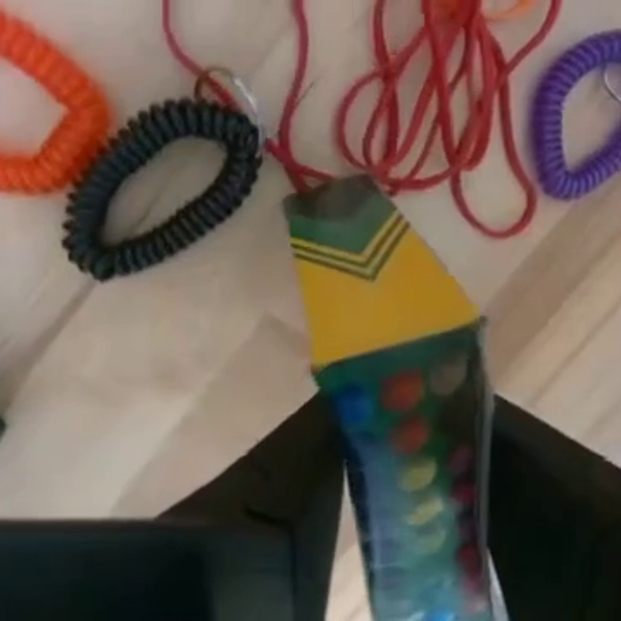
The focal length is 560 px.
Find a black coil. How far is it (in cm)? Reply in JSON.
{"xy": [171, 121], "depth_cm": 14.1}
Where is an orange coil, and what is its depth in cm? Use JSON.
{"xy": [45, 171], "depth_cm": 14.0}
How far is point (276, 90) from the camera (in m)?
0.155
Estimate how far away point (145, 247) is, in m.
0.153
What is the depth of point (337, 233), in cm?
11.3
